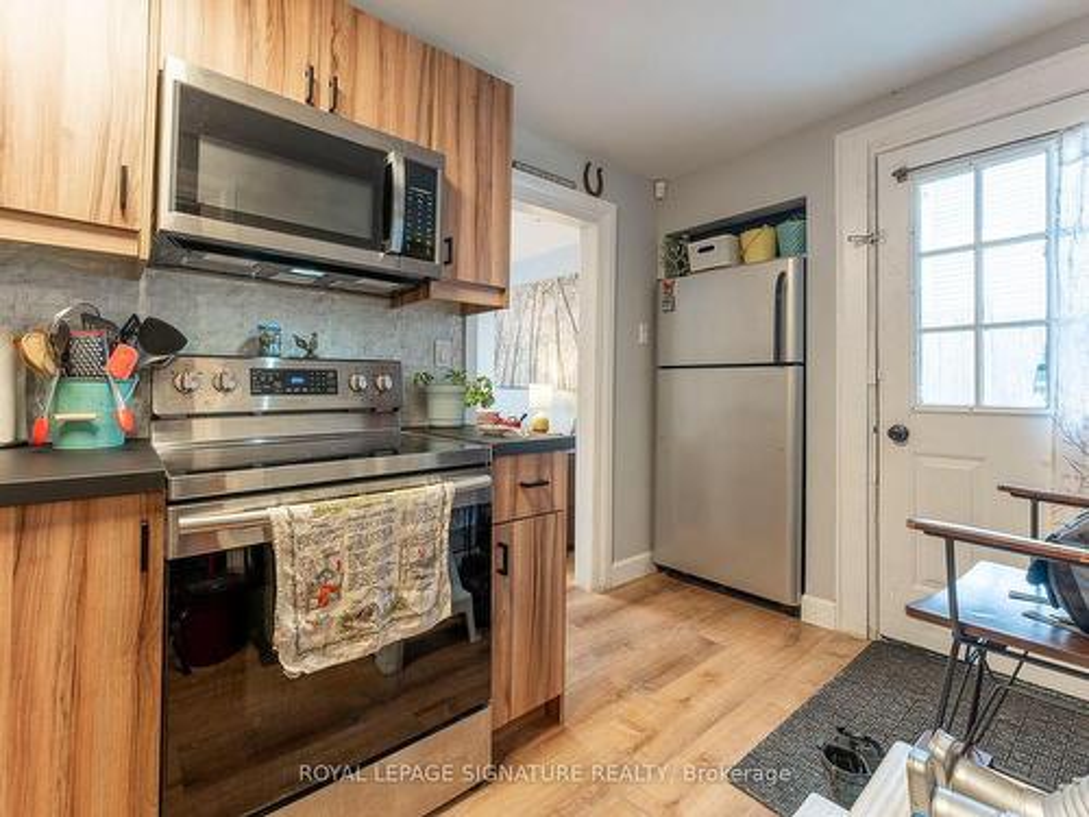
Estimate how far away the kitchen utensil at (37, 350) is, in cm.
126.2
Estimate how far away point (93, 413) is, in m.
1.279
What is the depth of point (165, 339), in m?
1.417
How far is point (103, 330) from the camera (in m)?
1.360
